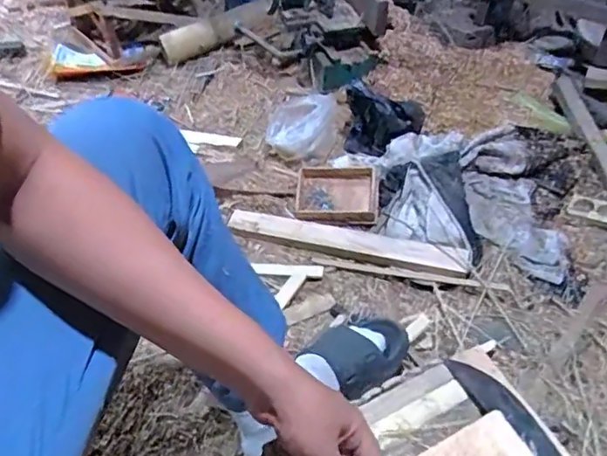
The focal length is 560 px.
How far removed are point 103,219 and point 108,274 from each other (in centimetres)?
4.0

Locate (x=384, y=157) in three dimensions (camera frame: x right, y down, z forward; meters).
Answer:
(0.160, -0.139, 1.108)

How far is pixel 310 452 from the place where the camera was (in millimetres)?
454

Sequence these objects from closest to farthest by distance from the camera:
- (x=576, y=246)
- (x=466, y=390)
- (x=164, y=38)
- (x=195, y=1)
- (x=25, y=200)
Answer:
(x=25, y=200) → (x=466, y=390) → (x=576, y=246) → (x=164, y=38) → (x=195, y=1)

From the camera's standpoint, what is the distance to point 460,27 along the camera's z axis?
1.545 m

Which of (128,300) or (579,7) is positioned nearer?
(128,300)

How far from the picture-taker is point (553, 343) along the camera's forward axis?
89.9cm

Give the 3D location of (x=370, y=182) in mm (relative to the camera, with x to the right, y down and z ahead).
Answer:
(134, -92, 1122)

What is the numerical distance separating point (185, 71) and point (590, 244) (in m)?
1.056

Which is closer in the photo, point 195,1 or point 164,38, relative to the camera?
point 164,38

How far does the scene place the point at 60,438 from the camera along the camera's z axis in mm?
408

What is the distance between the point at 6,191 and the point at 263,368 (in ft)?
0.734

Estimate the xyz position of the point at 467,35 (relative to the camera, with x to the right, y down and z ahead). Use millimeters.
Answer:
(441, -516, 1500)

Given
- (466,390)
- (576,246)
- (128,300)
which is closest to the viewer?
(128,300)

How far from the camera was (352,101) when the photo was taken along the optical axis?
118.8 centimetres

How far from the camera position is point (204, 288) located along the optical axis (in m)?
0.438

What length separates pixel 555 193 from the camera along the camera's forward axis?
1.124 metres

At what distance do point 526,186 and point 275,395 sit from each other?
2.794 feet

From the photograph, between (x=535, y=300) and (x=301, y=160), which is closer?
(x=535, y=300)

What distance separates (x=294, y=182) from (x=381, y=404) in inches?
25.19

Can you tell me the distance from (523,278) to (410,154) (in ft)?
1.010

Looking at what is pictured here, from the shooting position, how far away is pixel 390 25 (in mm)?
1297

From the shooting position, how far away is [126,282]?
405mm
